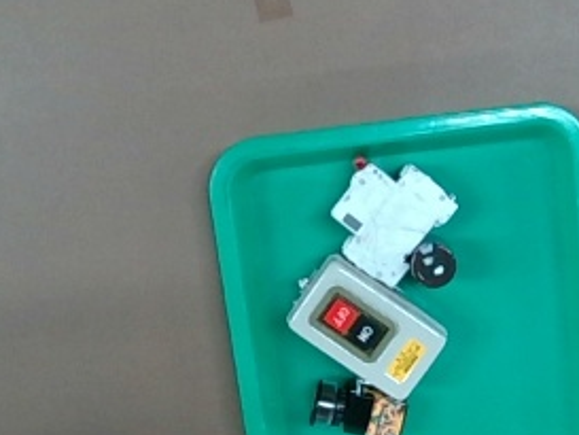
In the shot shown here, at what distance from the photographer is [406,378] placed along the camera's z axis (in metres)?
0.55

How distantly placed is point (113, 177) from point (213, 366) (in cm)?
15.4

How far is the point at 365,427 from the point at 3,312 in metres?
0.28

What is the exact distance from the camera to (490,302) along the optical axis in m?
0.59

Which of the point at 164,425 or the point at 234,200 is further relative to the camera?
the point at 164,425

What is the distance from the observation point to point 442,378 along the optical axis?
23.53 inches

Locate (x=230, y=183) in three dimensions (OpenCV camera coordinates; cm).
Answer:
(-4.0, -2.3, 57.3)

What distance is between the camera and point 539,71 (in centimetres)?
57.1

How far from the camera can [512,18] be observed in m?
0.57

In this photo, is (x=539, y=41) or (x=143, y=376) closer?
(x=539, y=41)

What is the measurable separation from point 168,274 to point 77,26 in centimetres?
18.3

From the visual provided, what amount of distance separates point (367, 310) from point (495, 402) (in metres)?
0.13

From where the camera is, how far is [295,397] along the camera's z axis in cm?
60.5

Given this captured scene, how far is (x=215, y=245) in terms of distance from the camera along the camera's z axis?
23.64 inches

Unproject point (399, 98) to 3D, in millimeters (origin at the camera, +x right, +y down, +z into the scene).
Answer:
(78, -83, 580)

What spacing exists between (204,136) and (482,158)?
0.20 metres

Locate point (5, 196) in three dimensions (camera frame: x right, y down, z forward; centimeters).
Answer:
(-20.1, -1.4, 60.8)

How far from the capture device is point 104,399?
61.9 cm

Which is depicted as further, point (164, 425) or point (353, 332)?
point (164, 425)

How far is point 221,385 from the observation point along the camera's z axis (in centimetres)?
61.1

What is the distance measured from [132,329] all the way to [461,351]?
242 mm
